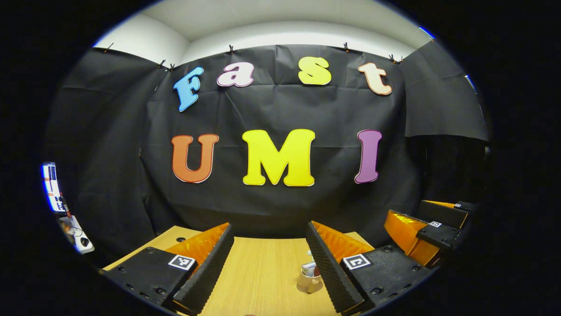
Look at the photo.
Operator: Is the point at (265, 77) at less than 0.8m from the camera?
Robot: Yep
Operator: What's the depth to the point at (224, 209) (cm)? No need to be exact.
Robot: About 46cm
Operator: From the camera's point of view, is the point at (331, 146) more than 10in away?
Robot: Yep
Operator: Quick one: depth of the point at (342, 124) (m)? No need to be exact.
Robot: About 0.46m
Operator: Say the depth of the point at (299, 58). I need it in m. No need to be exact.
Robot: About 0.46m
